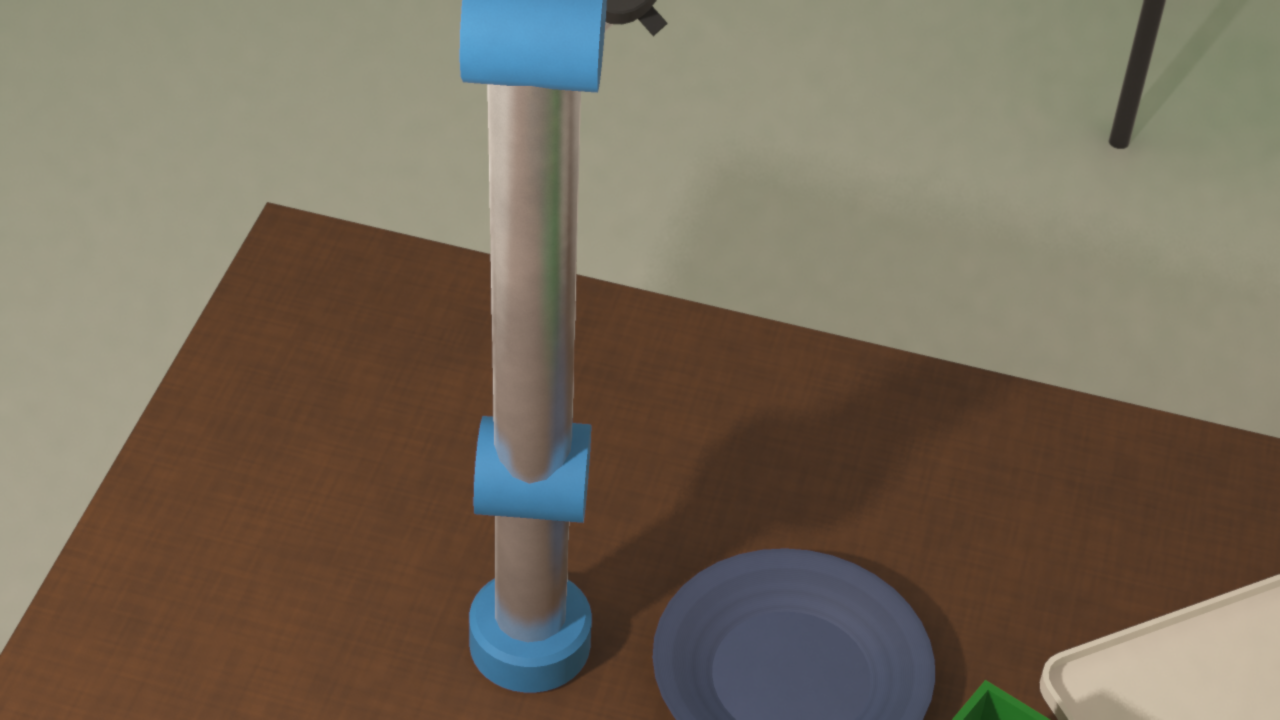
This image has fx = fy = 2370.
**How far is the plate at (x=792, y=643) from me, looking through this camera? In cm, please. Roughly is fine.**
Roughly 153 centimetres

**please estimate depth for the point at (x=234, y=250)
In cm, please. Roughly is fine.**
Roughly 297 centimetres

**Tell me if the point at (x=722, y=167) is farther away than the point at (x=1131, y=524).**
Yes

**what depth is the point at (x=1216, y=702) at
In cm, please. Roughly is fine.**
Roughly 151 centimetres

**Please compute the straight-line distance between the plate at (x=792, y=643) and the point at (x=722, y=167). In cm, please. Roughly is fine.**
Roughly 165 centimetres

